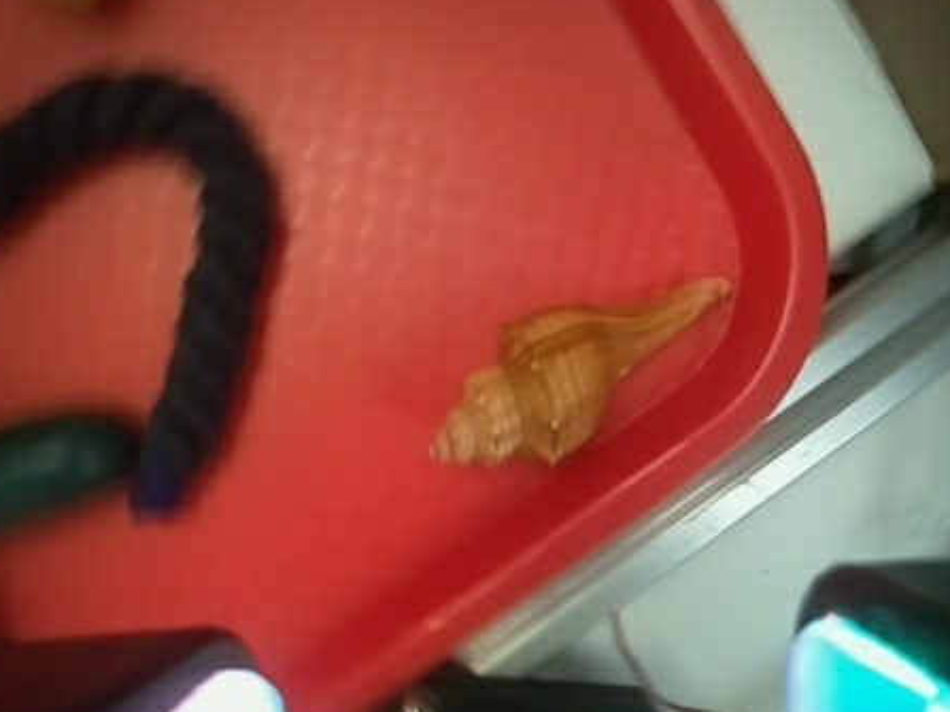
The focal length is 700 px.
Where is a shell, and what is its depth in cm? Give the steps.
Position in the image: (560, 377)
Edge pixels: (529, 317), (611, 398)
Span in the image = sqrt((611 - 529)^2 + (398 - 317)^2) = 115 px
True span ≈ 2.7 cm
Distance = focal length * true span / span in the image = 700 * 2.7 / 115 = 16.4 cm
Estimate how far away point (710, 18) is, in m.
0.16
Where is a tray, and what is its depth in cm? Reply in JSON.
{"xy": [787, 224], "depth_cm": 17.1}
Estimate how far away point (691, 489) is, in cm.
18.4
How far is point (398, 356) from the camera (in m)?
0.18
